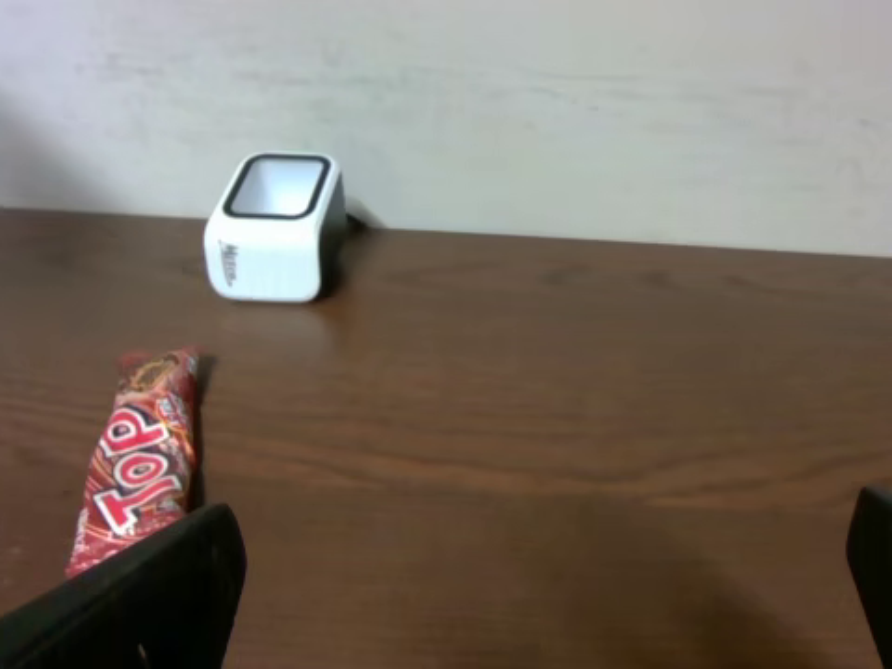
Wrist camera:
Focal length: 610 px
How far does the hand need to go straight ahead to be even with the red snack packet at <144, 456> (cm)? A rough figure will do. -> about 18 cm
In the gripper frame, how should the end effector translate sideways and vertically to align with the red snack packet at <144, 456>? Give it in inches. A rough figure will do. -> left: 8 in; down: 4 in
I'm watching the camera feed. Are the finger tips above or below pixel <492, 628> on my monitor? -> above
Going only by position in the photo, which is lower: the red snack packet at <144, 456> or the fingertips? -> the fingertips
